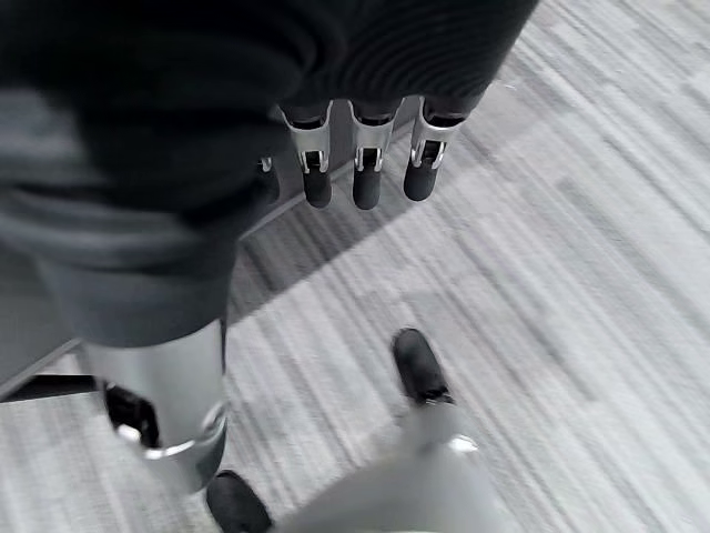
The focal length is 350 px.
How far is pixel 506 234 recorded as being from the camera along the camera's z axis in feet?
1.908

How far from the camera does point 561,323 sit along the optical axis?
53.5cm

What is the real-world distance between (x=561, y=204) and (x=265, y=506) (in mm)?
671

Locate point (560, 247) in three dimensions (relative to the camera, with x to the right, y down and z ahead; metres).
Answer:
(0.363, -0.057, 0.566)

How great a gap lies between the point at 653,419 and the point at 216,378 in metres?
0.648

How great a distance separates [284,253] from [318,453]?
0.329m

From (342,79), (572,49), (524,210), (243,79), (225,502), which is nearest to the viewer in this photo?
(243,79)

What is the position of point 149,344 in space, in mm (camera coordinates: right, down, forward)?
(-35, 12, 66)

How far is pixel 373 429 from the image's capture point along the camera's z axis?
0.527m

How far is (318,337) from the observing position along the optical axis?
1.875ft

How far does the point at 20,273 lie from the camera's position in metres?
0.247

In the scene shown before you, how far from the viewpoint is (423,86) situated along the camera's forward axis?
84mm

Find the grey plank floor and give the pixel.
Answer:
(577, 255)

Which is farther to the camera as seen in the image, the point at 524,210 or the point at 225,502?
the point at 524,210

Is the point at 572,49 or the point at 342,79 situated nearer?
the point at 342,79

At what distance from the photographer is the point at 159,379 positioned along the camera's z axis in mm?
71

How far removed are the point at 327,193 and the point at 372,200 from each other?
25 millimetres

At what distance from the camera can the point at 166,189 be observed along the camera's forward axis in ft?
0.171
